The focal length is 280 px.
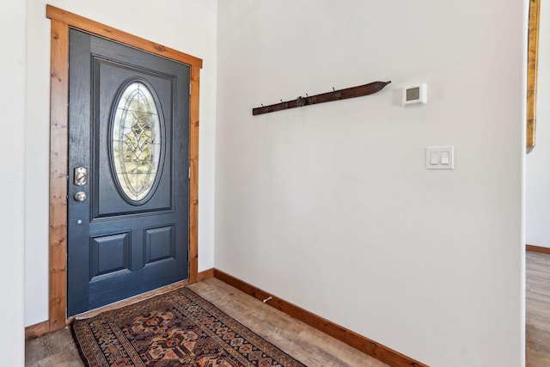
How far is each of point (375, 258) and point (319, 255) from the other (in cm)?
43

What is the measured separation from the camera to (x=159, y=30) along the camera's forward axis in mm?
2506

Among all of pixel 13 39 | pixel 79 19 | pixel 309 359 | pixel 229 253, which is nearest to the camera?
pixel 13 39

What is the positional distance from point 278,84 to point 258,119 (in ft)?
1.17

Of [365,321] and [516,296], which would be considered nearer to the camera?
[516,296]

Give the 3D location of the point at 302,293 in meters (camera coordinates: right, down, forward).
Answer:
(0.21, 0.86, 2.17)

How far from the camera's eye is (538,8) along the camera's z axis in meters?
2.21

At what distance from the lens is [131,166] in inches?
93.1

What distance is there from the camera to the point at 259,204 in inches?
98.4

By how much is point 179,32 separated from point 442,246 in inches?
110

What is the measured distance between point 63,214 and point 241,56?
2.01 metres

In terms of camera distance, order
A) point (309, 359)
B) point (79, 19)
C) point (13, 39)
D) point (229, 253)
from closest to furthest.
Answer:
1. point (13, 39)
2. point (309, 359)
3. point (79, 19)
4. point (229, 253)

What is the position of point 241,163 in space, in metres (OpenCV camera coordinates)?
(-0.33, -0.19, 2.68)

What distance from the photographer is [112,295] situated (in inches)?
90.2

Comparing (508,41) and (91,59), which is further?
(91,59)

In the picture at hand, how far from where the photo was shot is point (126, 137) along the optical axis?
2.33 metres

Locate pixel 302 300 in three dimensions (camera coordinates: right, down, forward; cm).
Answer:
(22, 91, 216)

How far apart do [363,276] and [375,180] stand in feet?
2.05

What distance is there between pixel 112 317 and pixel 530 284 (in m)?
3.85

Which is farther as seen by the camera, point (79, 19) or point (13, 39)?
point (79, 19)

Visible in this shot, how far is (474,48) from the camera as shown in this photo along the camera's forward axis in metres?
1.38

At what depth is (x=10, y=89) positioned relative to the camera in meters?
1.20

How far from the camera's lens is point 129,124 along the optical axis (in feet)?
7.70
